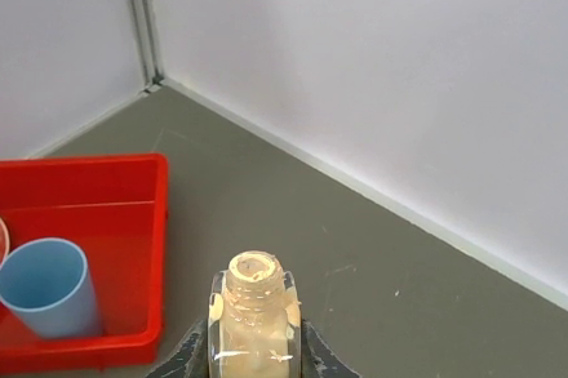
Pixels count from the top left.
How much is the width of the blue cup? 8 cm or so.
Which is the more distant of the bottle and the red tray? The red tray is the farther one.
